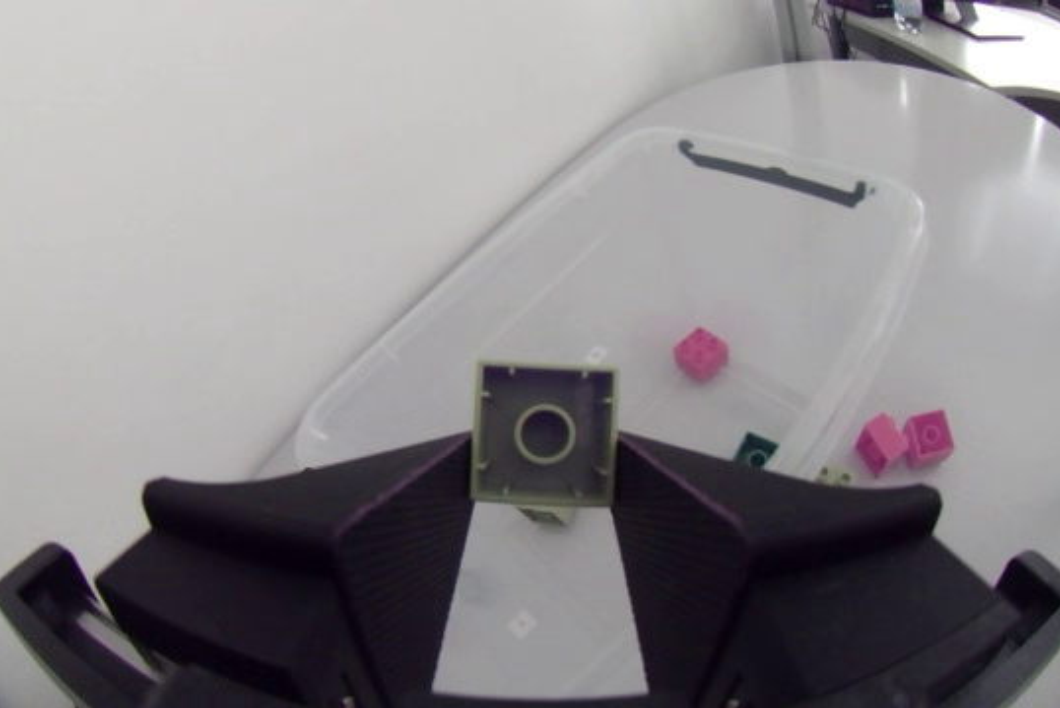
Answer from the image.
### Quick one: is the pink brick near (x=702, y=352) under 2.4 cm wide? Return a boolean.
false

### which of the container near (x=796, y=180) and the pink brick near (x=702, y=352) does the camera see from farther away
the pink brick

